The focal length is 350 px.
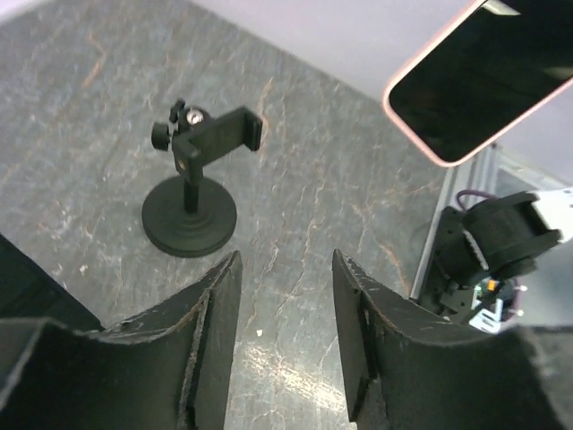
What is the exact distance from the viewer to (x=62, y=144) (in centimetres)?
44.0

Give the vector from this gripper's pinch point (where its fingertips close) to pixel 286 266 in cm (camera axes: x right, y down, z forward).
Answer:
(-0.4, 4.4, 28.6)

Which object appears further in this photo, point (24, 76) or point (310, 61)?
point (310, 61)

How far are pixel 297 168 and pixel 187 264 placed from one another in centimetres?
21.0

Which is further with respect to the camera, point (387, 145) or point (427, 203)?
point (387, 145)

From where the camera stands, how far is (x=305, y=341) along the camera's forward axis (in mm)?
396

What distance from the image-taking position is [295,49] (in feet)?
2.173

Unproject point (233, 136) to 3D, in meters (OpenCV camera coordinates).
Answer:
(-0.049, -0.066, 0.293)

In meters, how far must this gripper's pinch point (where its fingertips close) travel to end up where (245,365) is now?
0.264

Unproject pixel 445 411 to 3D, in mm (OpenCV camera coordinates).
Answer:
(22, 28, 49)

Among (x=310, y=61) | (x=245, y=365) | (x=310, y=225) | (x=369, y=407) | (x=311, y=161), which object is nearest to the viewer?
(x=369, y=407)

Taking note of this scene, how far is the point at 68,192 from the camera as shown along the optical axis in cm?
41.3

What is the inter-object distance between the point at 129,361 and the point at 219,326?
5.2cm

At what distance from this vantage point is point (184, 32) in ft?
1.971

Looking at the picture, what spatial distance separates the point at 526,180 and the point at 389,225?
0.323 m

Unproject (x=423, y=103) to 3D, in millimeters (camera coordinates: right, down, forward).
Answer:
(79, -68, 210)

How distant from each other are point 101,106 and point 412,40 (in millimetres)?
492

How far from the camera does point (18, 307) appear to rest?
0.226 m

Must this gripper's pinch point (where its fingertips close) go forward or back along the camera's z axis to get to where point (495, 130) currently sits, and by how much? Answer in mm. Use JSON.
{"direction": "forward", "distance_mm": 62}

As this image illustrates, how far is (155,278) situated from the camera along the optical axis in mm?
389

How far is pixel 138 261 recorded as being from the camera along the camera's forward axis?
394mm

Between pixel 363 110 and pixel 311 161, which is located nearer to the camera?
pixel 311 161

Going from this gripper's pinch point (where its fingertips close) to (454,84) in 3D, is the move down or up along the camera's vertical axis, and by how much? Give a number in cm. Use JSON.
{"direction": "up", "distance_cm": 9.5}

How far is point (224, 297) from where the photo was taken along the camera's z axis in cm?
10.1

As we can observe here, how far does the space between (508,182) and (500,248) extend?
0.316 meters

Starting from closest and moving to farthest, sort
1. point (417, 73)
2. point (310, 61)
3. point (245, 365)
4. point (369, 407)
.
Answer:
point (369, 407) < point (417, 73) < point (245, 365) < point (310, 61)

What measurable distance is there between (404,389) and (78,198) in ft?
1.474
